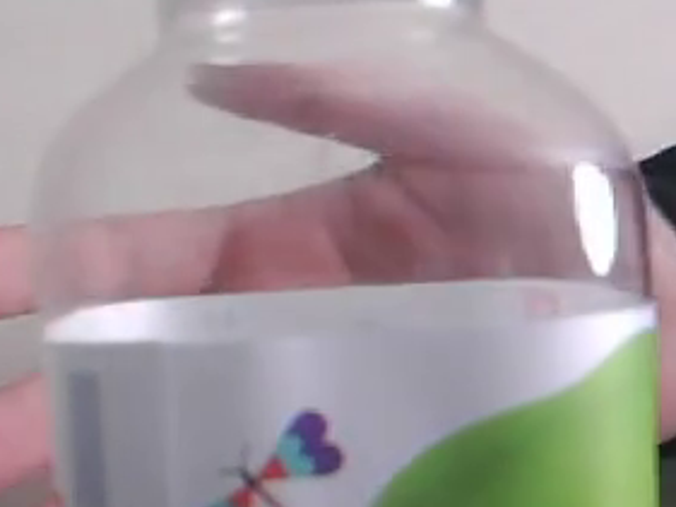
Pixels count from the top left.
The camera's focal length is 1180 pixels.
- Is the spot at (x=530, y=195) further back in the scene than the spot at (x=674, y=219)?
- No
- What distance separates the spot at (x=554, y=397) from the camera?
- 10 cm
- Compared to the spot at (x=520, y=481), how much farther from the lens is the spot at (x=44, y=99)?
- 28 cm
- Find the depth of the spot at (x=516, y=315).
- 10 cm
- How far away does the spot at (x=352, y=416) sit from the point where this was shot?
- 10 cm
